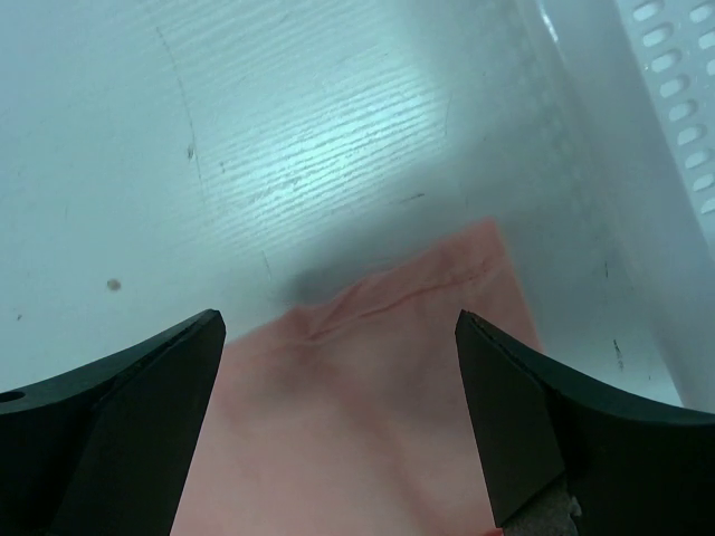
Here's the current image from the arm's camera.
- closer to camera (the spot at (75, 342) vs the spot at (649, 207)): the spot at (649, 207)
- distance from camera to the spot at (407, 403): 7.9 inches
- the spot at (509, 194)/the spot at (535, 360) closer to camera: the spot at (535, 360)
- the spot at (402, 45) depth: 6.6 inches
